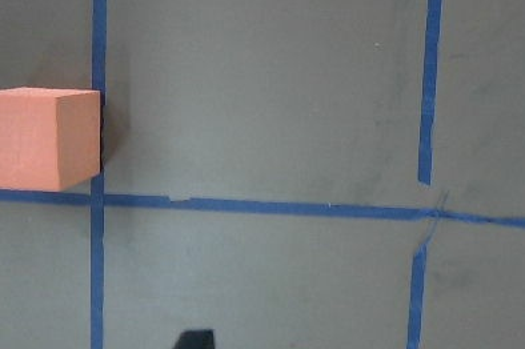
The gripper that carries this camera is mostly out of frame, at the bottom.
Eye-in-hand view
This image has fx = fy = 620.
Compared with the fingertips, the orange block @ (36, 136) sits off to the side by 8.7in left.
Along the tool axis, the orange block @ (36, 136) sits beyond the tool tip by 9.6in.
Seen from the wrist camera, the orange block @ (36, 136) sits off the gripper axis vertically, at 0.8in up.
